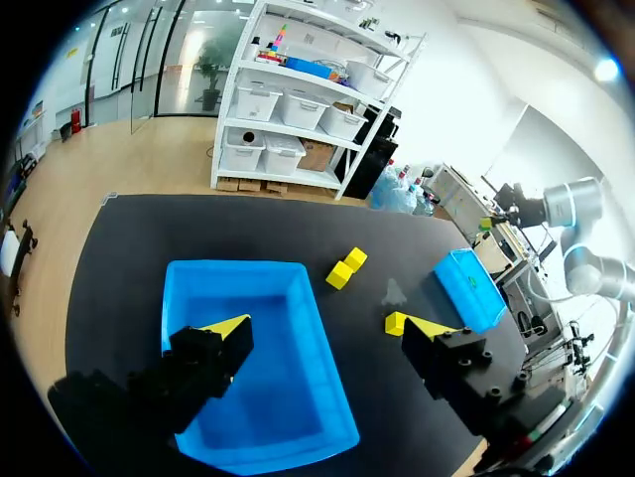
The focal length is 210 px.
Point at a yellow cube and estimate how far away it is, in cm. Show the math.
Pixel: (340, 273)
Endpoints: (332, 285), (347, 265)
Apparent size = sqrt((347 - 332)^2 + (285 - 265)^2) = 25 px
True size ≈ 4.1 cm
Distance = focal length * true size / apparent size = 210 * 4.1 / 25 = 34.4 cm
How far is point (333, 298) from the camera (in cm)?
33.2
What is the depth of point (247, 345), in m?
0.099
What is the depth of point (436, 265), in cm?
52.8
